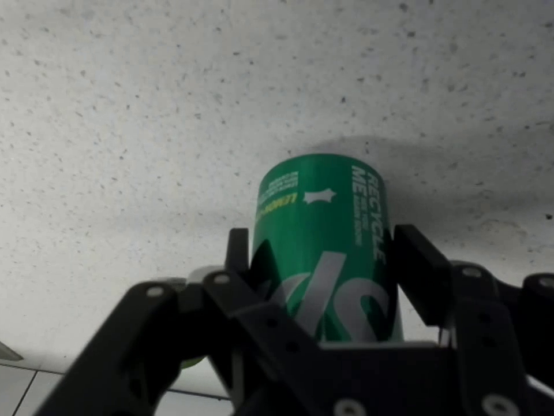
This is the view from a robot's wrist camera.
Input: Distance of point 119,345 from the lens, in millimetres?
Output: 93 millimeters.
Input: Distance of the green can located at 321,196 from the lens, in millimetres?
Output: 161 millimeters.
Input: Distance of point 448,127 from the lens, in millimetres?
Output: 175 millimeters.
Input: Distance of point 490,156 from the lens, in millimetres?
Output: 183 millimeters.
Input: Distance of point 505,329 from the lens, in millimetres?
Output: 94 millimeters.
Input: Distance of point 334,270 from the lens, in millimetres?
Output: 143 millimeters.
